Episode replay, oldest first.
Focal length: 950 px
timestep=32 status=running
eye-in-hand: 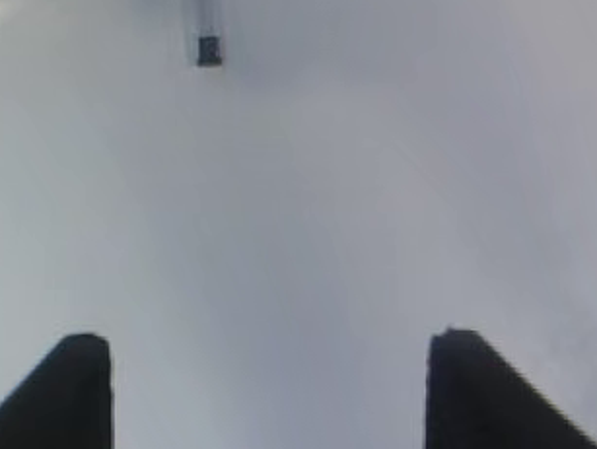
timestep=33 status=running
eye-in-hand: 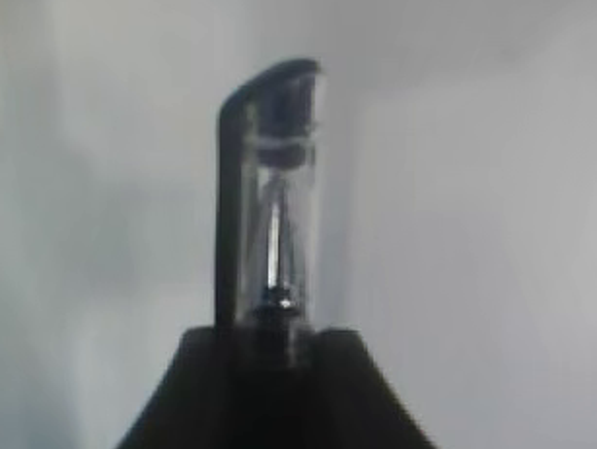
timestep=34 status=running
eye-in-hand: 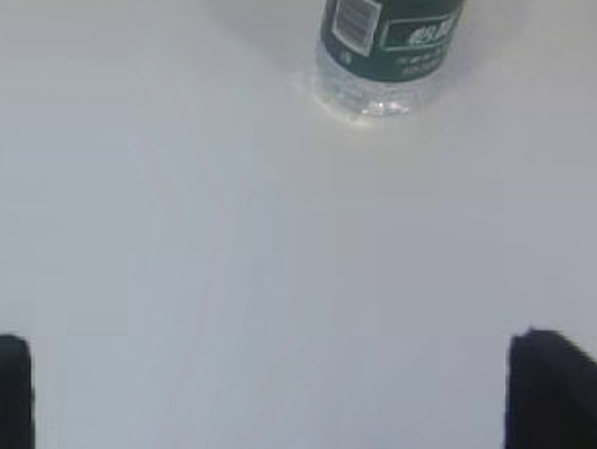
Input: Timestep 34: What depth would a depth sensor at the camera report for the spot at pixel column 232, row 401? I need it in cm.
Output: 36.3
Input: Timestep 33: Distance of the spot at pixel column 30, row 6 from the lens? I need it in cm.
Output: 18.1
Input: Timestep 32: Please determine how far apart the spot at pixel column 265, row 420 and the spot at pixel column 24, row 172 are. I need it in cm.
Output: 10.9
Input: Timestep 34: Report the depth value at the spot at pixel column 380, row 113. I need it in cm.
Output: 44.7
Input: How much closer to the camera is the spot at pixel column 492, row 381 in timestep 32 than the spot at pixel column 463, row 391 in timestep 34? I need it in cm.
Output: 27.4
